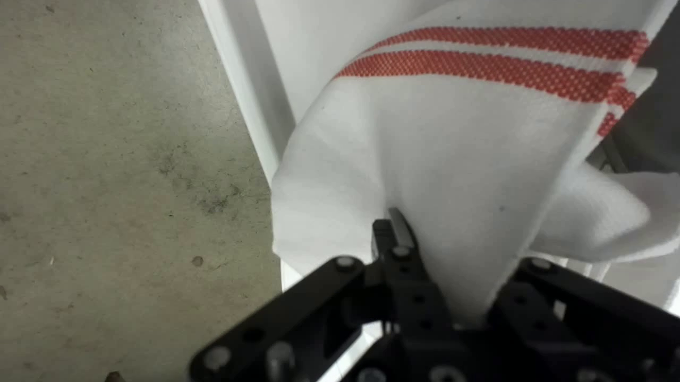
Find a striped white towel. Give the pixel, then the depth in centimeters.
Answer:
(457, 148), 13.5 centimeters

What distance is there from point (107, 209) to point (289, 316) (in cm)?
118.9

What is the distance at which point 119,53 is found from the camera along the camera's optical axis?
93.1 centimetres

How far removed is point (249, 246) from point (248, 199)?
0.520 feet

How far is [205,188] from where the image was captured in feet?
3.551

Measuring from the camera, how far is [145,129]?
1.007 m

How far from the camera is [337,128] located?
6.54 inches

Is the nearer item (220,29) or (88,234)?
(220,29)

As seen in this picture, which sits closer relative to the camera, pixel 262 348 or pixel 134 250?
pixel 262 348

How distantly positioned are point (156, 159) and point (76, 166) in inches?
8.41

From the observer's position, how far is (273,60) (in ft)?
0.780

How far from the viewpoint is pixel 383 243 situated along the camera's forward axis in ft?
0.475

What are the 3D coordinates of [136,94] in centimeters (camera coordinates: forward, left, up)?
(97.0, 50.7, 24.2)

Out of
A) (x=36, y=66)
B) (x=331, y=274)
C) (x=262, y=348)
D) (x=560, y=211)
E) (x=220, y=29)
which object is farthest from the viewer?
(x=36, y=66)

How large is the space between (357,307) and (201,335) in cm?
135.5

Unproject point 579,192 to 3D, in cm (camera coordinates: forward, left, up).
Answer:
(13.7, -8.4, 0.0)

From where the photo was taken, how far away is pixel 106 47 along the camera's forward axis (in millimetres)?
923

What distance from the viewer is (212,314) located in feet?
4.167
